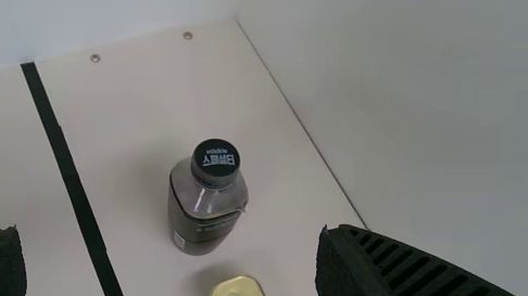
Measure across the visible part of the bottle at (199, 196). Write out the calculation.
Physical size ≈ 7.2 cm
Endpoints: (168, 196), (247, 196)
Size in pixels = 247 - 168 = 79 px
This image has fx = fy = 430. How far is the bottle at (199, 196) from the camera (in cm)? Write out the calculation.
Depth = focal length * physical size / size in pixels = 430 * 7.2 / 79 = 39.2 cm
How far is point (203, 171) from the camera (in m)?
0.35
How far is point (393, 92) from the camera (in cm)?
42.7
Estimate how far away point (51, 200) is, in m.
0.49
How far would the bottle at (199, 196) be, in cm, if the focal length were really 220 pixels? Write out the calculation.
Depth = focal length * physical size / size in pixels = 220 * 7.2 / 79 = 20.1 cm
